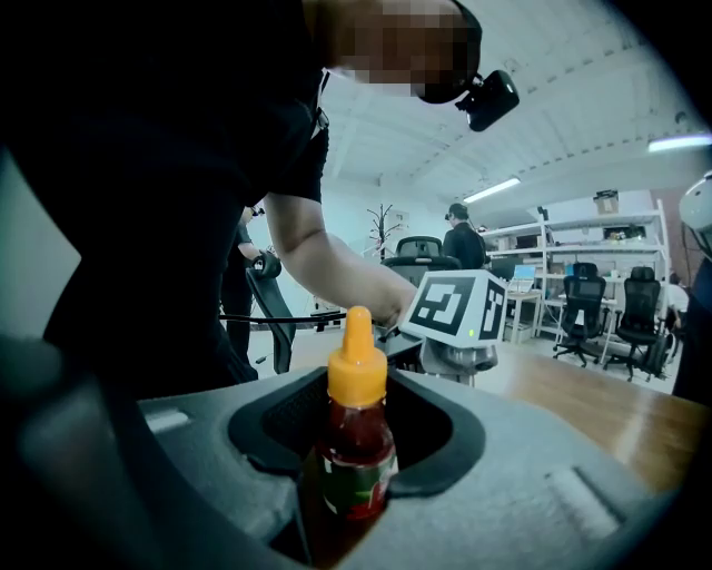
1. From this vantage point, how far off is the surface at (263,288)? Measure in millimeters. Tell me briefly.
From the viewpoint of this photo, the surface at (263,288) is 794mm away.
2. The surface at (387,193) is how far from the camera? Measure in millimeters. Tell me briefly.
Looking through the camera, the surface at (387,193) is about 3026mm away.
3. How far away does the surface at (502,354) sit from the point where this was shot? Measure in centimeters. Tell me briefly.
The surface at (502,354) has a depth from the camera of 34.5cm.
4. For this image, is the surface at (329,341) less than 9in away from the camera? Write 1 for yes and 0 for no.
0
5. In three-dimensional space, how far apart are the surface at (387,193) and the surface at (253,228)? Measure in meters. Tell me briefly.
The distance from the surface at (387,193) to the surface at (253,228) is 2.547m.
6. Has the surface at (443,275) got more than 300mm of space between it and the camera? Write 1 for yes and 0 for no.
0
